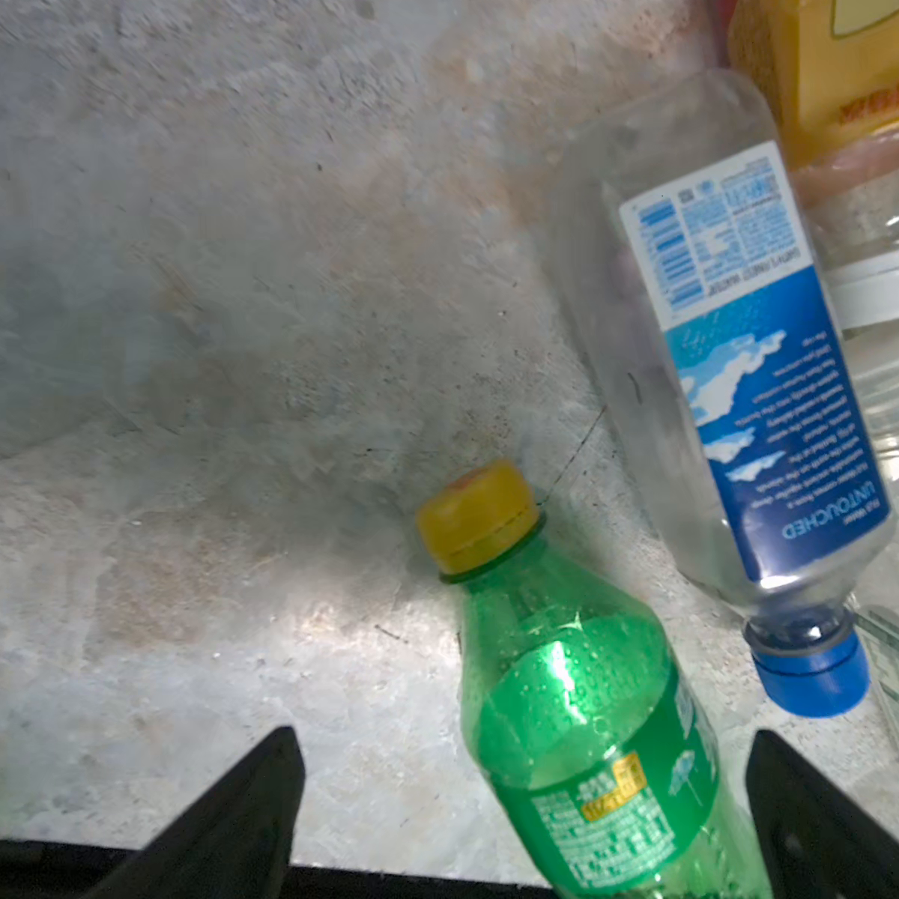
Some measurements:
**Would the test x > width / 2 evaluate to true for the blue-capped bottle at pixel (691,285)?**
Yes

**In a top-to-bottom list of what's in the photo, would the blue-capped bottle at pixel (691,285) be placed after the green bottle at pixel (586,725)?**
No

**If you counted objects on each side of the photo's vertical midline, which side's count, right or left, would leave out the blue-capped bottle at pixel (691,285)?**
Left

